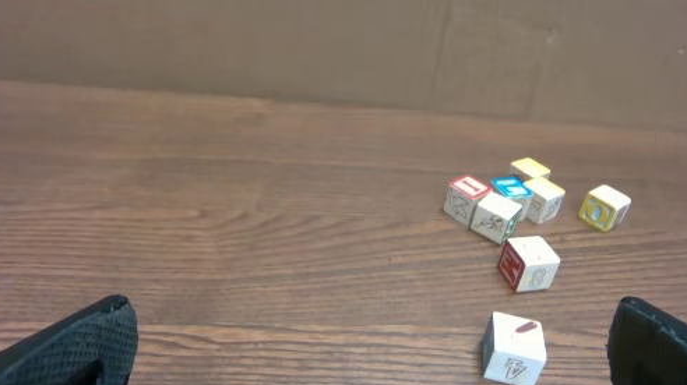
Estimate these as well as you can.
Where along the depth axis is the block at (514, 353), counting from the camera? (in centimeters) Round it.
The depth is 26 centimeters.
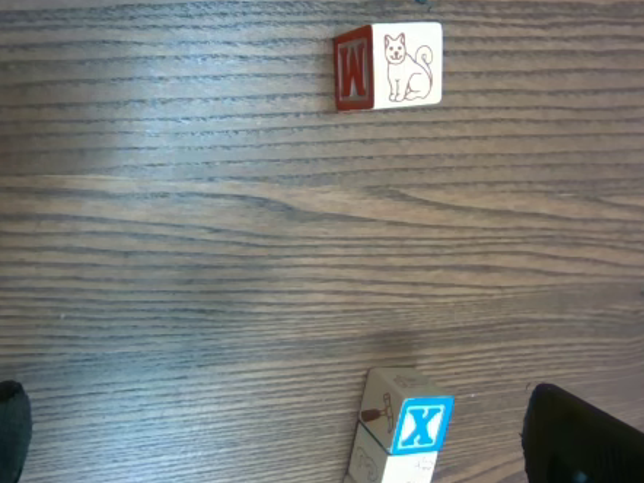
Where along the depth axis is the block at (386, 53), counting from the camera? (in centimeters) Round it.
The depth is 17 centimeters.
